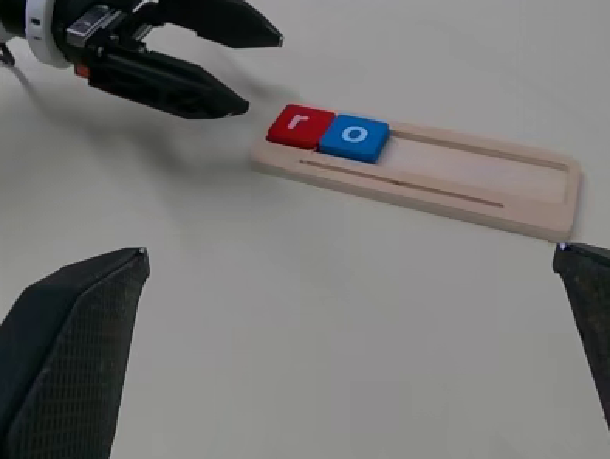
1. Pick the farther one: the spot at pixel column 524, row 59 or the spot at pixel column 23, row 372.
The spot at pixel column 524, row 59, by depth.
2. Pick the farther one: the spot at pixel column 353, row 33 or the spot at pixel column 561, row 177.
The spot at pixel column 353, row 33, by depth.
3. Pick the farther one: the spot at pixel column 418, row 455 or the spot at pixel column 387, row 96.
The spot at pixel column 387, row 96, by depth.
